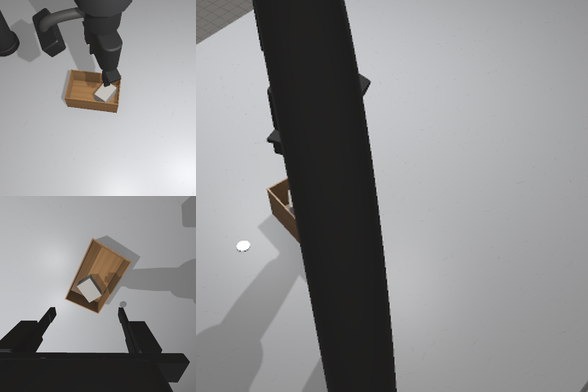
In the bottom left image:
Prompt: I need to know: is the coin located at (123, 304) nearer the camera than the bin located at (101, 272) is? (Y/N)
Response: N.

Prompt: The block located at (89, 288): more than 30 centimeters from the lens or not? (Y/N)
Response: N.

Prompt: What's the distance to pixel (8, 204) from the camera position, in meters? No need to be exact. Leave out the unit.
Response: 0.19

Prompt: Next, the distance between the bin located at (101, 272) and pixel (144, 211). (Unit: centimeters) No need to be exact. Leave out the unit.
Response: 14

